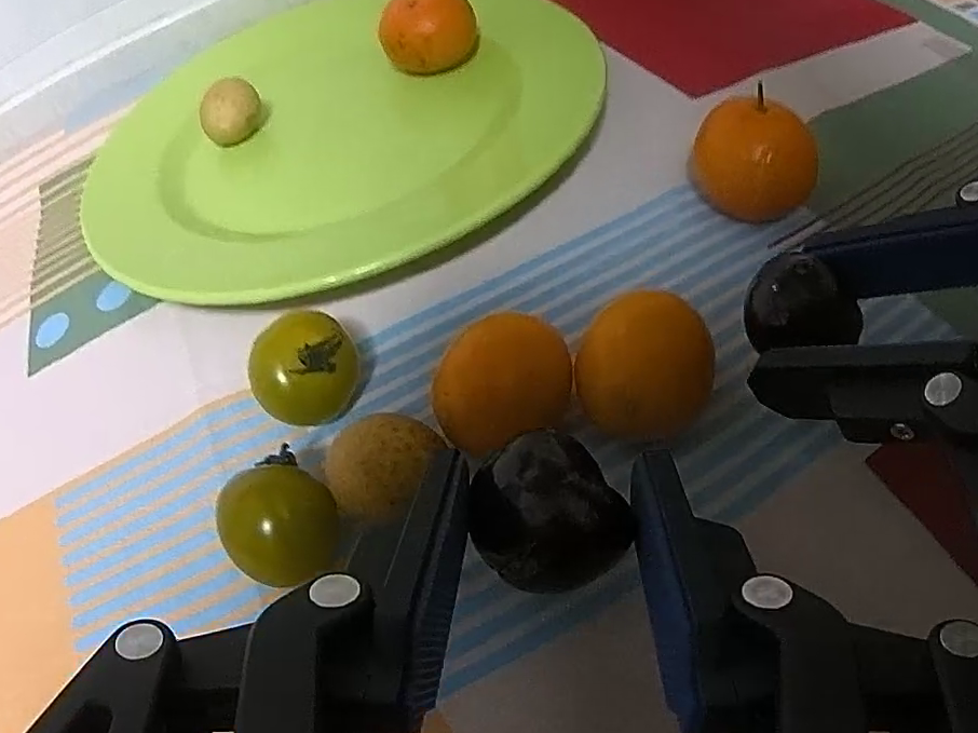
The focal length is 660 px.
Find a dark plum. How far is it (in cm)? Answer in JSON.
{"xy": [549, 510], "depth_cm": 10.8}
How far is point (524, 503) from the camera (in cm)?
10.9
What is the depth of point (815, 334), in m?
0.137
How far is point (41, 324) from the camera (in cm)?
20.0
